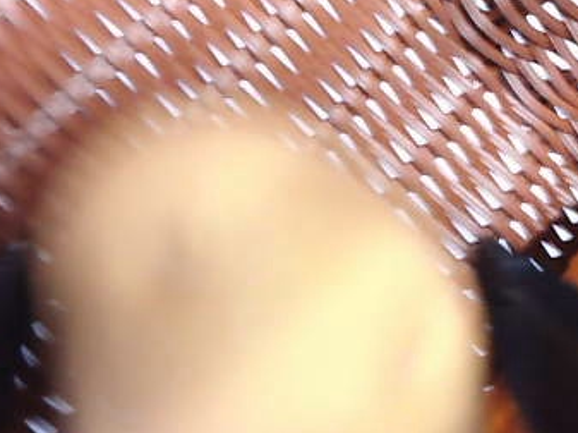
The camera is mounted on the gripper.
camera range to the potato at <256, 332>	4.3 in.
